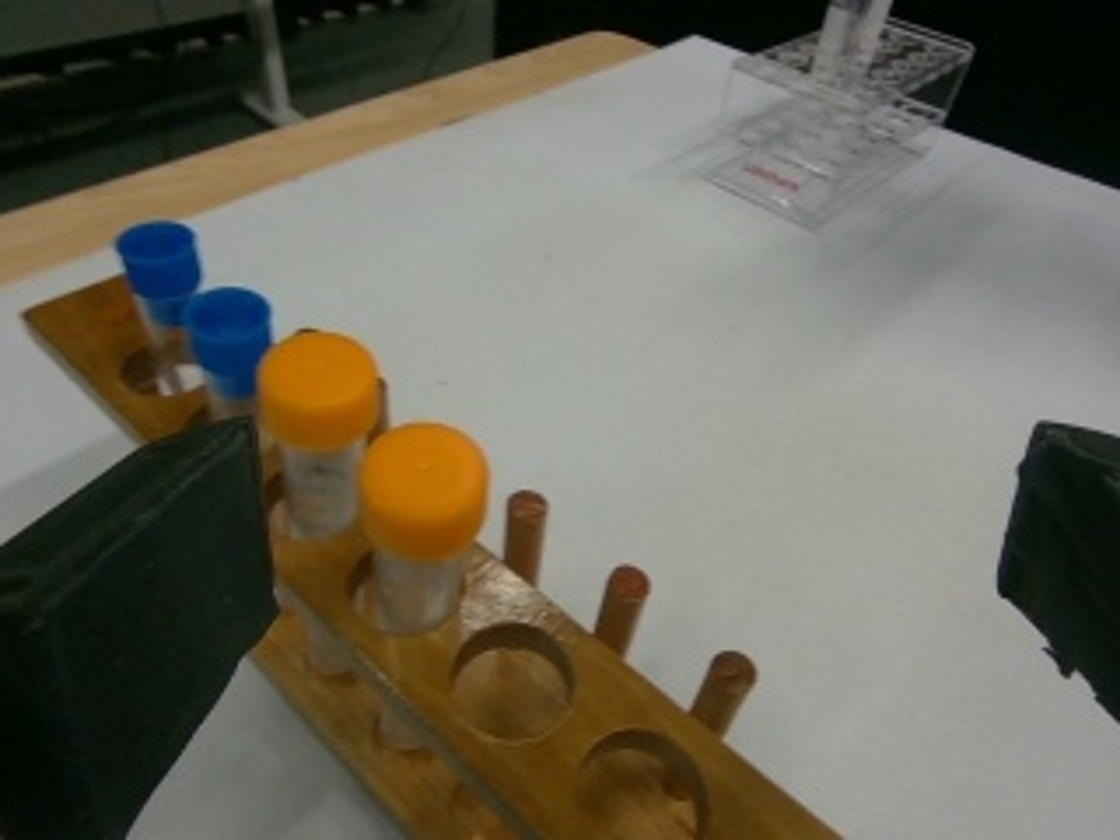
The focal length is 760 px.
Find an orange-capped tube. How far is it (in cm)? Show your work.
Location: (320, 369)
Endpoints: (274, 440), (367, 428)
Span in pixels = √((367 − 274)² + (440 − 428)²) = 94 px
Actual span ≈ 1.7 cm
Distance = focal length × actual span / span in pixels = 760 × 1.7 / 94 = 13.7 cm
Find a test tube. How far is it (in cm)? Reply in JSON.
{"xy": [225, 309], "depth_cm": 15.3}
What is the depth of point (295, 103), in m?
1.883
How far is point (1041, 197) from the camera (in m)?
0.492
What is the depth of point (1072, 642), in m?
0.076
